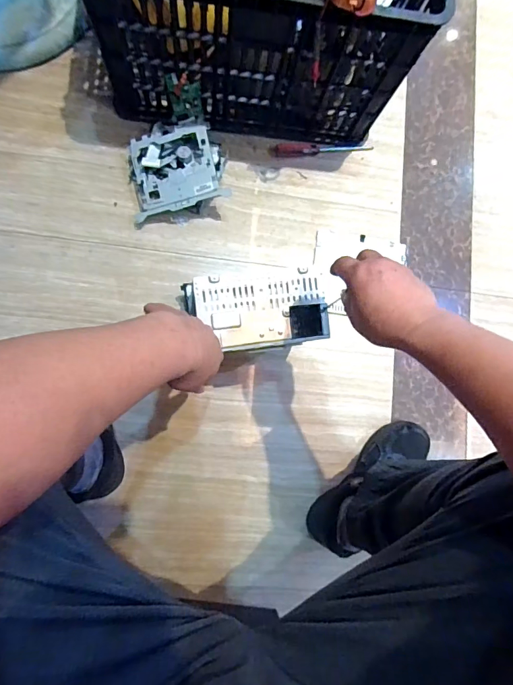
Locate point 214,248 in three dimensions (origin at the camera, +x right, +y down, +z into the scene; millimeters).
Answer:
(-77, -173, 741)

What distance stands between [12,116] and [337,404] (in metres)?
0.794

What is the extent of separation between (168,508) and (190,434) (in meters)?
0.126

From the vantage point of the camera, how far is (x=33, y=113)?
0.740 m

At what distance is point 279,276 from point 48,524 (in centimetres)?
38.1

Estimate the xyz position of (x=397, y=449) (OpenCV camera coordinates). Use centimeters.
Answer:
(24.1, 18.1, 68.6)

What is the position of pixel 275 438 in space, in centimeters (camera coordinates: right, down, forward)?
(3.4, 17.0, 71.4)

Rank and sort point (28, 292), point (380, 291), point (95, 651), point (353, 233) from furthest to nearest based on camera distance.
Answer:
1. point (353, 233)
2. point (28, 292)
3. point (380, 291)
4. point (95, 651)

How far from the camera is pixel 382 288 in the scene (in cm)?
37.6

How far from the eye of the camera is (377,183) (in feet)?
2.611

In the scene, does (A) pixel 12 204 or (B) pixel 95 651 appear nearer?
(B) pixel 95 651

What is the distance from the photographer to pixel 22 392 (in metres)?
0.201

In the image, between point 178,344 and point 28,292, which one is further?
point 28,292

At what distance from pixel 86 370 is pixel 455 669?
1.126 feet

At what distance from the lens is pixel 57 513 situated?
0.302 m

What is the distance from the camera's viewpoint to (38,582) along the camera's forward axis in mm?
274

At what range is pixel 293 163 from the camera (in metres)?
0.781

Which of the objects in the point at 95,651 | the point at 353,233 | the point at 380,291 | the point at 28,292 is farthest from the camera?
the point at 353,233

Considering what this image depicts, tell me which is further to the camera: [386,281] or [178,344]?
[386,281]

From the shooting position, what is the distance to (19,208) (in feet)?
2.329

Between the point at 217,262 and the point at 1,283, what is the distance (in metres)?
0.368

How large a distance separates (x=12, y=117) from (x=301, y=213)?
55.7cm

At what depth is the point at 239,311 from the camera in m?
0.538
